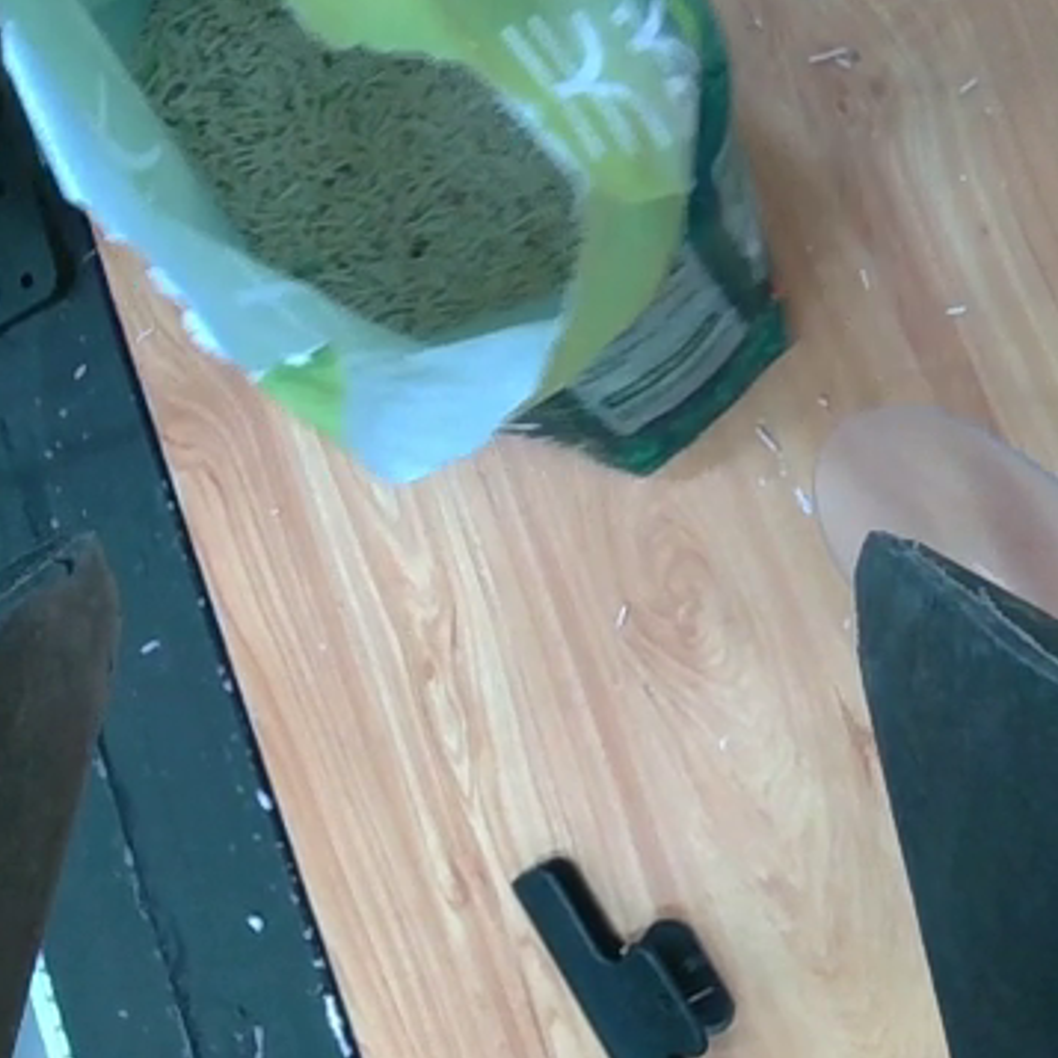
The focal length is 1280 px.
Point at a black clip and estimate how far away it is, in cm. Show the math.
Position in the image: (647, 985)
Edges: (590, 1021), (707, 955)
Size in pixels = √((707 − 590)² + (1021 − 955)²) = 134 px
True size ≈ 4.2 cm
Depth = focal length × true size / size in pixels = 1280 × 4.2 / 134 = 40.1 cm
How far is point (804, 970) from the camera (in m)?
0.381
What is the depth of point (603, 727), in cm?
40.7
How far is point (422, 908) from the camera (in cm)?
43.0
